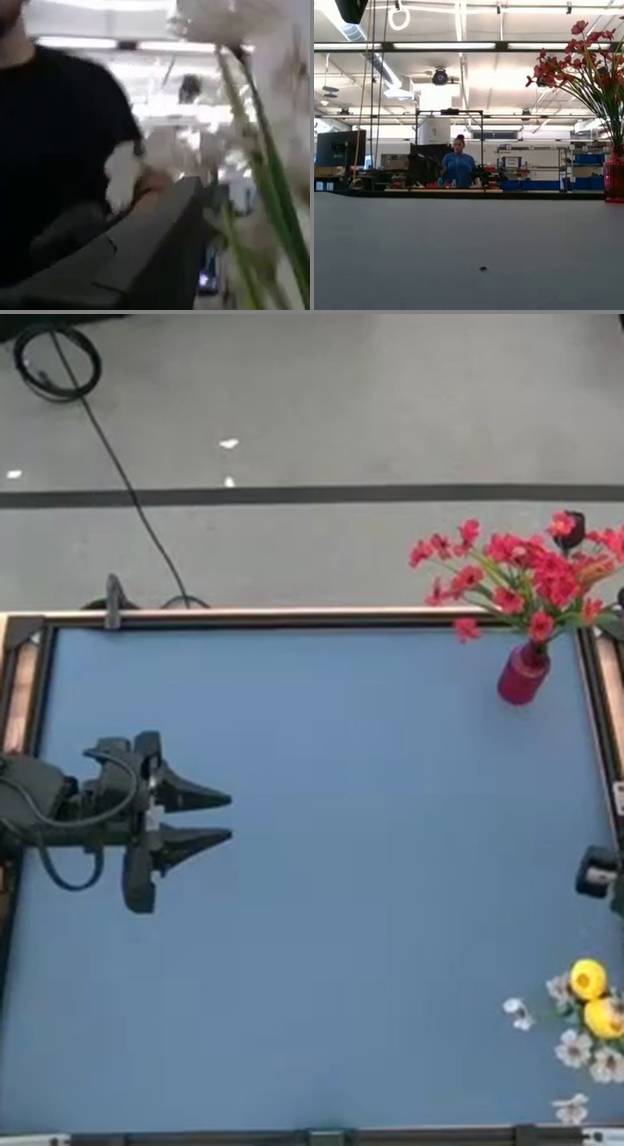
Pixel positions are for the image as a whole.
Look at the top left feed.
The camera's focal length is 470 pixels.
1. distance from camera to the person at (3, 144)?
67 cm
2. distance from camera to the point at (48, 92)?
70 cm
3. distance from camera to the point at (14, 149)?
66 cm
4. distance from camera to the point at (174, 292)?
9 cm
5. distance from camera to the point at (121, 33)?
439 cm
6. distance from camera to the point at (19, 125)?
67 cm
